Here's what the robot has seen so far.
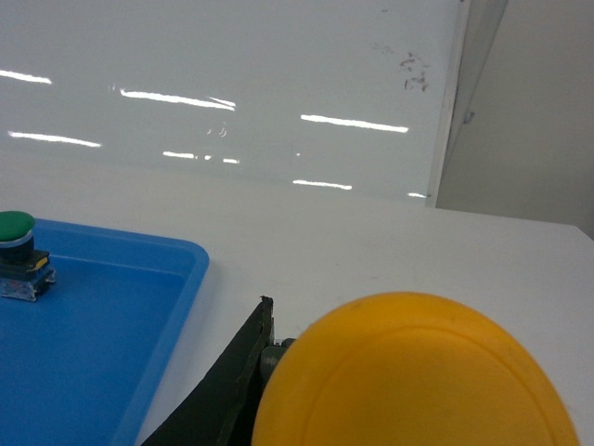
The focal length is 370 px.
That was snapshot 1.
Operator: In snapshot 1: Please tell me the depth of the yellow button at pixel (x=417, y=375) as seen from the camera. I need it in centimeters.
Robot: 6.3
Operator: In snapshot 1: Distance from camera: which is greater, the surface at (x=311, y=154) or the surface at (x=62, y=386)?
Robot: surface at (x=311, y=154)
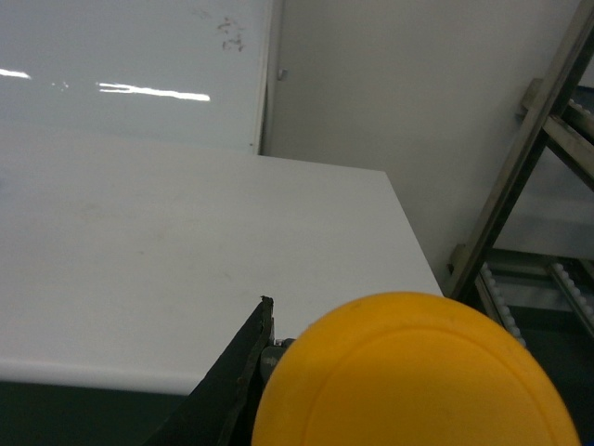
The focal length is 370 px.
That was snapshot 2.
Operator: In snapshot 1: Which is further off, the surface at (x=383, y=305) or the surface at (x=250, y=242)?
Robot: surface at (x=250, y=242)
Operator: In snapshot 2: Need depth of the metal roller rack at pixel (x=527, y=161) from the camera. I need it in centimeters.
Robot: 88.8
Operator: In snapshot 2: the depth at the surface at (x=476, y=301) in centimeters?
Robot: 109.0
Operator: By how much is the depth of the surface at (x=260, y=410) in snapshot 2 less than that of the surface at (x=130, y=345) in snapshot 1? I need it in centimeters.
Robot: 25.0
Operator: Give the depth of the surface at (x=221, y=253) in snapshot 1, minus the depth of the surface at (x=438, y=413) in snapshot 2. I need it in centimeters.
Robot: 38.0
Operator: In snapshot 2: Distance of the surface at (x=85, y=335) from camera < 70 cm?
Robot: yes
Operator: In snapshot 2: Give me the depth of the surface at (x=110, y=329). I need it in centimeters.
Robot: 33.7
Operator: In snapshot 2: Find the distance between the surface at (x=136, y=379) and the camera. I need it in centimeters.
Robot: 30.6
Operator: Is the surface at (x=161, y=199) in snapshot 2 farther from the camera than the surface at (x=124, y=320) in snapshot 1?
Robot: yes
